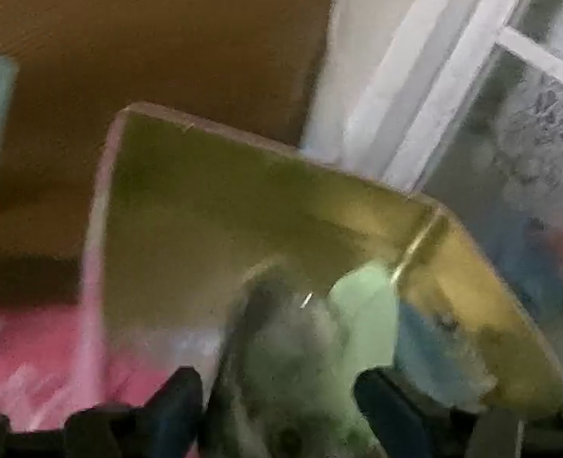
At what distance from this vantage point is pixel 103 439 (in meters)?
0.09

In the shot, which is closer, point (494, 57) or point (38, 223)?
point (38, 223)

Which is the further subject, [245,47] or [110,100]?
[245,47]

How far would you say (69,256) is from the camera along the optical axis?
1.171 ft

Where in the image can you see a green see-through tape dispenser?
(281, 365)

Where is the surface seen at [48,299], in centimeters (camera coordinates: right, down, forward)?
(-13.8, 4.1, 31.8)

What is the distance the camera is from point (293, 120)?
1.843 feet

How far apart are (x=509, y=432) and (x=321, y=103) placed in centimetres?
53.9

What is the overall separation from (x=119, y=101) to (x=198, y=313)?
18.0cm

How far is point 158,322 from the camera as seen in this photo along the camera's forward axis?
13.60 inches

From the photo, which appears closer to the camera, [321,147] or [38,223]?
[38,223]

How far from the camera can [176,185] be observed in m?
0.45

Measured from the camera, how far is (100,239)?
268 mm

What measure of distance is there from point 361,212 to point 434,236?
2.98 inches

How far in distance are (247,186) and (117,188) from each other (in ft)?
0.34

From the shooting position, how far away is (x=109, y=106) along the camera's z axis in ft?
1.40

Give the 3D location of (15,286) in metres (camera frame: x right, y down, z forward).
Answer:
(-0.159, 0.033, 0.316)

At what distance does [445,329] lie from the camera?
1.391ft

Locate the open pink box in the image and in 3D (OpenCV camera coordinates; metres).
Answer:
(203,180), at (-0.062, -0.039, 0.455)
